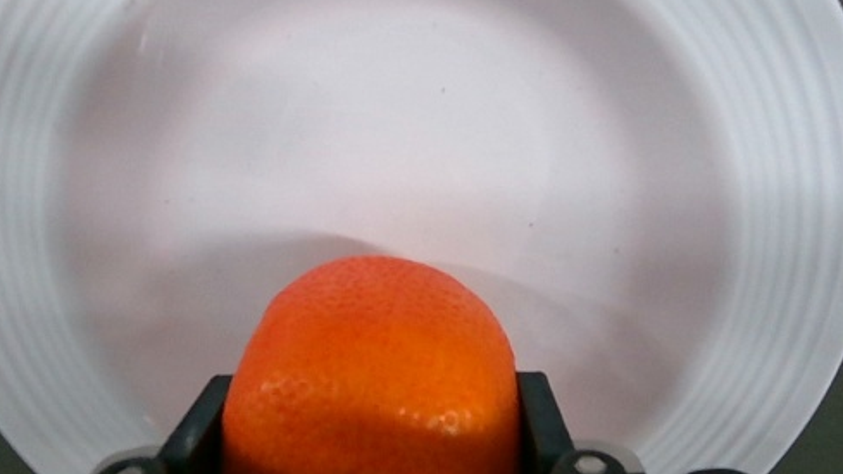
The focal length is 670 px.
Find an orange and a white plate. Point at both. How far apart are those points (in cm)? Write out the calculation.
Orange: at (373, 421), depth ≈ 12.3 cm
White plate: at (473, 18), depth ≈ 16.0 cm
Difference across the image ≈ 8.6 cm
Depth difference = 16.0 - 12.3 = 3.7 cm
Distance = √(difference across the image² + depth difference²) = √(8.6² + 3.7²) = 9.4 cm
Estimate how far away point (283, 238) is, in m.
0.180
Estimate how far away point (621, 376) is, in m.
0.180
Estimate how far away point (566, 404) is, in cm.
18.7
